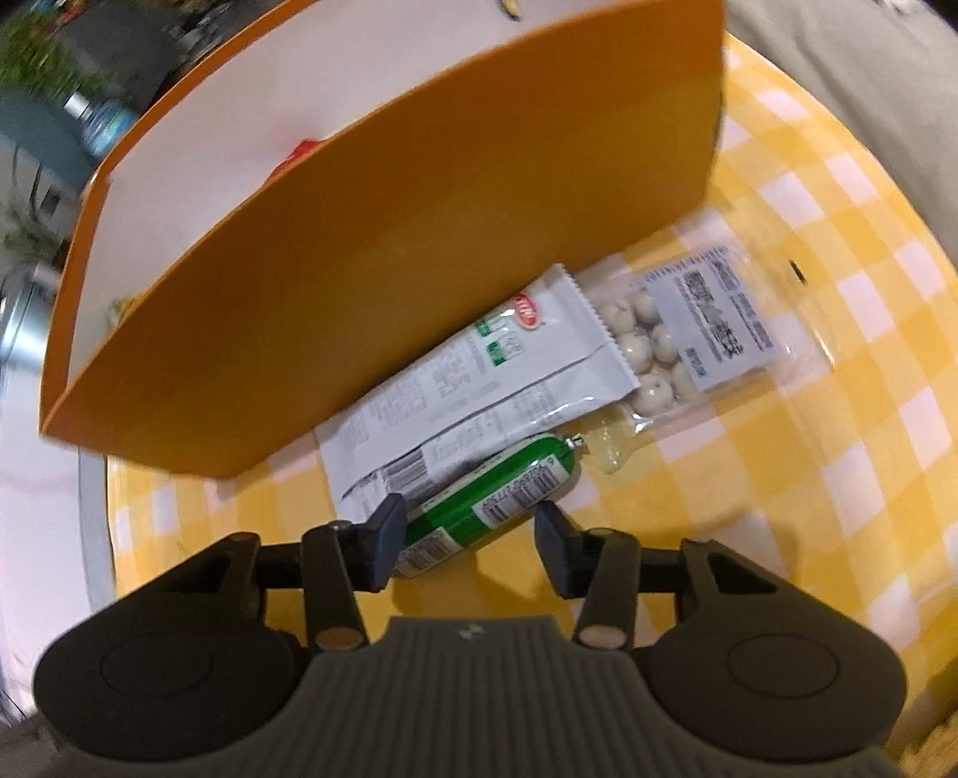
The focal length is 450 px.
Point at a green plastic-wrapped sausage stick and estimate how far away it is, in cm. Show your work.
Location: (490, 500)
Opposite edges: (463, 477), (498, 530)
Size in the image = √((498 − 463)² + (530 − 477)²) = 64 px
Actual size ≈ 2.2 cm
Depth = focal length × actual size ÷ size in the image = 450 × 2.2 ÷ 64 = 15.5 cm
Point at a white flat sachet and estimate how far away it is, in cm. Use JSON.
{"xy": [479, 382], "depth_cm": 17.4}
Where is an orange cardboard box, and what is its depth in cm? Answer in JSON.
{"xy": [371, 286], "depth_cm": 14.2}
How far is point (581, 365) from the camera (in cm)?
16.1
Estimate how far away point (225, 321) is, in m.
0.124
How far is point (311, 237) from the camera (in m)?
0.114
